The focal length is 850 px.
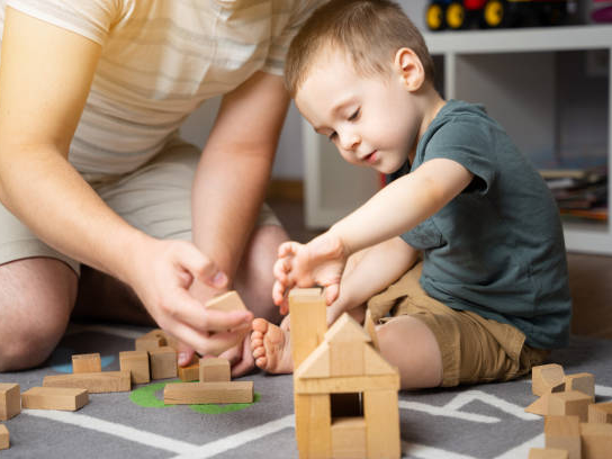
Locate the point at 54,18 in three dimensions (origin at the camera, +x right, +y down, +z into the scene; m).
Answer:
(-0.31, -0.26, 1.04)

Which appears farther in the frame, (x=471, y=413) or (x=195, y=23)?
(x=195, y=23)

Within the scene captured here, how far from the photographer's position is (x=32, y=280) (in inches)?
50.7

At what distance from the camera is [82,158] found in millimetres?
1435

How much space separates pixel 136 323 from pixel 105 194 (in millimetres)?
240

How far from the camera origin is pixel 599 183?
2280 millimetres

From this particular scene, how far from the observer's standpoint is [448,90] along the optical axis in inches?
89.5

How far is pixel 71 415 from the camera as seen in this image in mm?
1072

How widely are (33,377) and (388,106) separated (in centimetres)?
65

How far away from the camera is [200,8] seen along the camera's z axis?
4.01 feet

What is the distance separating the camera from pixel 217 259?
4.17 feet

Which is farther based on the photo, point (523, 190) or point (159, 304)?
point (523, 190)

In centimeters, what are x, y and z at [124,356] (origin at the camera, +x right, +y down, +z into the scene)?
(-26, 18, 120)

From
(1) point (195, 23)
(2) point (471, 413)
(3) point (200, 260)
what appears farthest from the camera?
(1) point (195, 23)

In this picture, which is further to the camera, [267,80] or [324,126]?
[267,80]

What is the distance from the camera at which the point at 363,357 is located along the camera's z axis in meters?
0.87

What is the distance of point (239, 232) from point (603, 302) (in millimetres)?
770

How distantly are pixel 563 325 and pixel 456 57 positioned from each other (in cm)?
122

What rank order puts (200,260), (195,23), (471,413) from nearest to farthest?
(200,260), (471,413), (195,23)

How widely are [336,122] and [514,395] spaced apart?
1.41 ft

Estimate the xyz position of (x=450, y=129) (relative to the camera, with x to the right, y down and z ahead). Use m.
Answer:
(0.18, -0.12, 1.05)

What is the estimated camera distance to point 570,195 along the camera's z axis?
2250 millimetres

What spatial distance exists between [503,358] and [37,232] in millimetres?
633
